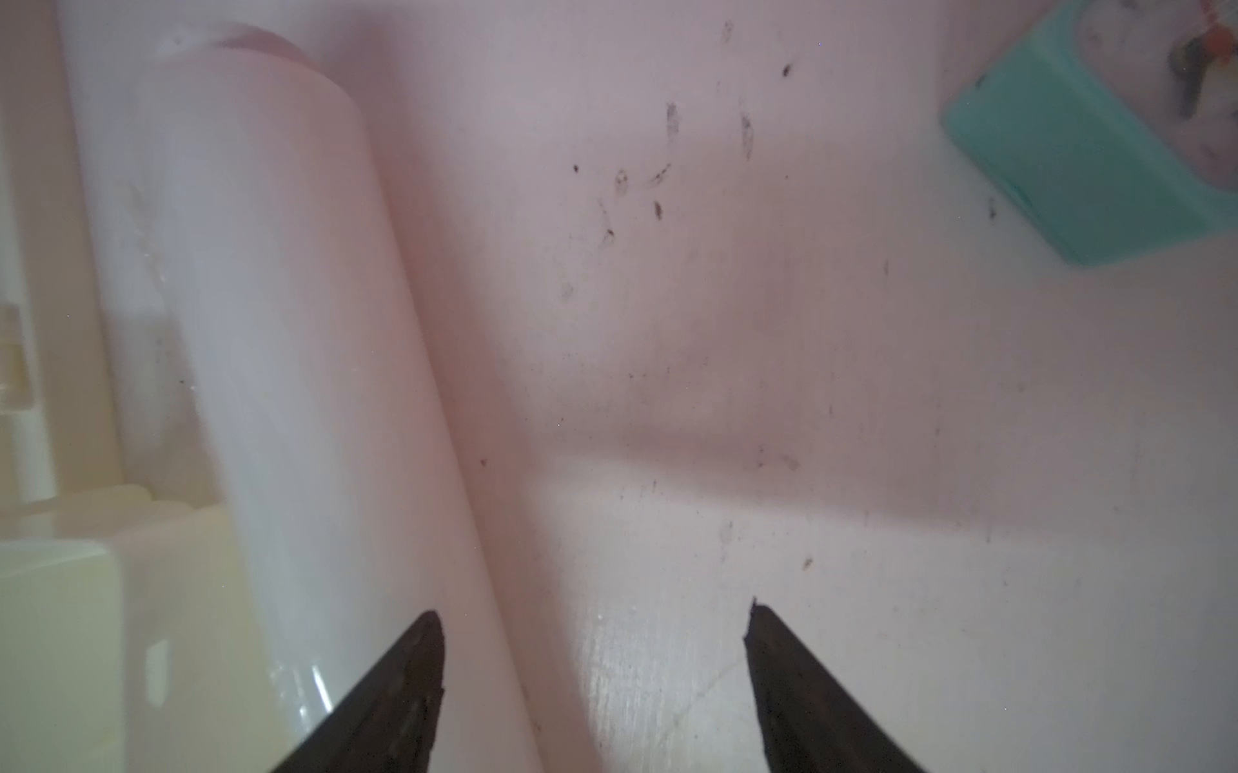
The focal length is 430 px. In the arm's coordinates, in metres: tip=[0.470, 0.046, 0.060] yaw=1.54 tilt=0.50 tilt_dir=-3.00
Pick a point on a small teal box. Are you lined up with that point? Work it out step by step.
Small teal box: at (1084, 147)
Spot straight below the gripper: (619, 553)
Gap right in the image ≈ 0.115 m
Gap up in the image ≈ 0.106 m
Image right, in the arm's axes = (cos(yaw), sin(yaw)) = (cos(1.54), sin(1.54)) = (0.031, 1.000)
Image up, in the arm's axes = (-sin(yaw), cos(yaw)) = (-1.000, 0.031)
Move = gap right * image right + gap up * image up = 0.115 * (0.031, 1.000) + 0.106 * (-1.000, 0.031) = (-0.102, 0.118) m
Goal = tip + move = (0.470, 0.046) + (-0.102, 0.118) = (0.368, 0.164) m
Length of the move = sqrt((-0.102)^2 + 0.118^2) = 0.156 m
Lined up (within 0.02 m)? 0.156 >= 0.02, so no
